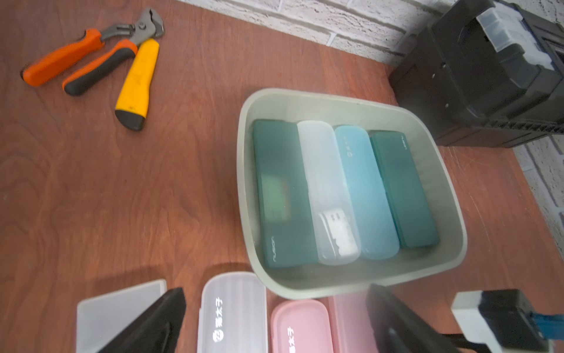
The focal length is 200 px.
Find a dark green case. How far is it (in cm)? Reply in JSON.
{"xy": [414, 221], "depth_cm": 32.4}
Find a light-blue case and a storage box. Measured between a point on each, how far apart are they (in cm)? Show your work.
Light-blue case: pixel (373, 215), depth ~ 31.6 cm
Storage box: pixel (349, 108), depth ~ 33.1 cm
Gap in the image plane ~ 16.8 cm
Depth gap = 33.1 - 31.6 = 1.5 cm
Total distance = sqrt(gap in the image plane**2 + depth gap**2) = sqrt(16.8**2 + 1.5**2) = 16.9 cm
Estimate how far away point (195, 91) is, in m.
0.317
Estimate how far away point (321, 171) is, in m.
0.321
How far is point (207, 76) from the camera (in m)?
0.333
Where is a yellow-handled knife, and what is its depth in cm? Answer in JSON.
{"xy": [132, 106], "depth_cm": 26.3}
